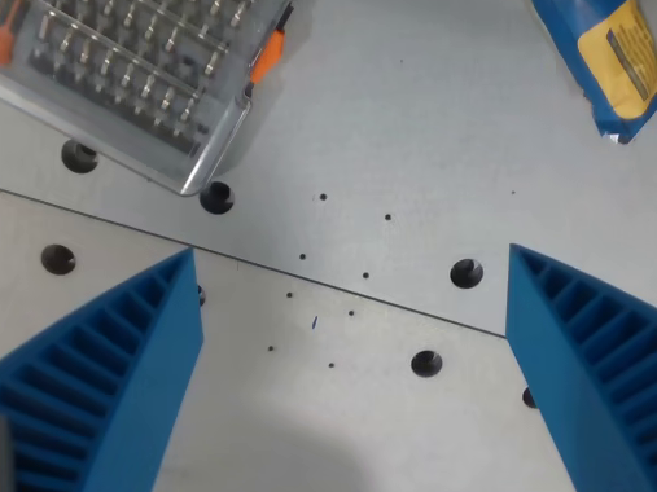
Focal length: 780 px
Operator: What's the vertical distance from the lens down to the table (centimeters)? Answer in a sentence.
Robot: The camera is 38.5 centimeters above the table.
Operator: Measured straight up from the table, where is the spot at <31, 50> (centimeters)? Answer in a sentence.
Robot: The spot at <31, 50> is 1.9 centimeters above the table.
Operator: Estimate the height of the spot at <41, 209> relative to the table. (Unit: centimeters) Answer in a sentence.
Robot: Relative to the table, the height of the spot at <41, 209> is 0.0 centimeters.
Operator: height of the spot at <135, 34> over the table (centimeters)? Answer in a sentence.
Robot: The spot at <135, 34> is 1.8 centimeters above the table.
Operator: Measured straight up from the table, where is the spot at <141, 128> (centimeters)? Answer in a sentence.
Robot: The spot at <141, 128> is 1.8 centimeters above the table.
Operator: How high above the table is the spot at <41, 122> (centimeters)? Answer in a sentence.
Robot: Measured up from the table, the spot at <41, 122> is at 1.5 centimeters.
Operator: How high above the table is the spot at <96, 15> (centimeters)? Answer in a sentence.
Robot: The spot at <96, 15> is 1.9 centimeters above the table.
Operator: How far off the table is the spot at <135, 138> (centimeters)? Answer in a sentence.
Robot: Measured up from the table, the spot at <135, 138> is at 1.8 centimeters.
